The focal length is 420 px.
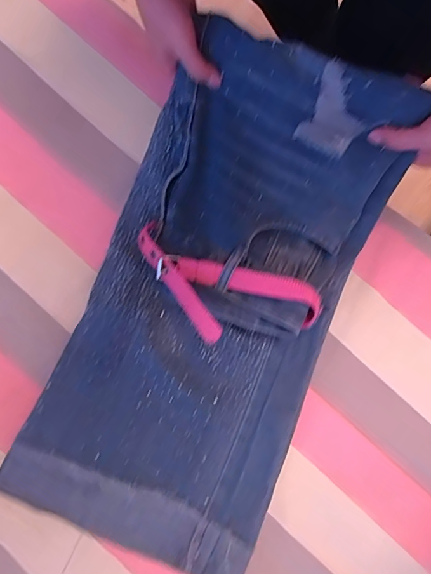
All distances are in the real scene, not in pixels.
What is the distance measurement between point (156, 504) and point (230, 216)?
1.154 ft

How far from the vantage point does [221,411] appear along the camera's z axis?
20.82 inches

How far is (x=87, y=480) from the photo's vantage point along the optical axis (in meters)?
0.497

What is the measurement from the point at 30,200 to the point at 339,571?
24.89 inches

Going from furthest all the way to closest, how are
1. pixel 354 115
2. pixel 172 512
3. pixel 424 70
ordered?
pixel 424 70 → pixel 172 512 → pixel 354 115

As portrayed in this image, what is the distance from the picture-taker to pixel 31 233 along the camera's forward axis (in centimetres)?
59.2

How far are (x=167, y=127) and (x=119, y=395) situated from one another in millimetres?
334

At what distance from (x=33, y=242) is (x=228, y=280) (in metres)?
0.291

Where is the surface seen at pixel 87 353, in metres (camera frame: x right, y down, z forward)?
(-0.157, 0.082, 0.522)

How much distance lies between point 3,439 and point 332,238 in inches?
18.91

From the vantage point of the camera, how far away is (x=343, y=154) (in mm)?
476

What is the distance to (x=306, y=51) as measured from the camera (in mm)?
443

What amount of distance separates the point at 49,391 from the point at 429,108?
1.704 ft

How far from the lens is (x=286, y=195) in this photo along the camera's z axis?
50.4cm

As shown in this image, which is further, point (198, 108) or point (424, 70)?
point (424, 70)

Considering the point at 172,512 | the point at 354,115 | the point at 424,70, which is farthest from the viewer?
the point at 424,70

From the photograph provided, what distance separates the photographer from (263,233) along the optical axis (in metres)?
0.511

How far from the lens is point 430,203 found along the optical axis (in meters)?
1.027

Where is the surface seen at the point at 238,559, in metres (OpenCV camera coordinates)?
(0.026, 0.303, 0.476)

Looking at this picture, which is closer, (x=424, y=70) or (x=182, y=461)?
(x=182, y=461)

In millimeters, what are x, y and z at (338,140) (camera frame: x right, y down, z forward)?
(138, -164, 472)

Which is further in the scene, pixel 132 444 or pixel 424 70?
pixel 424 70

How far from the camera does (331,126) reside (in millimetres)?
468
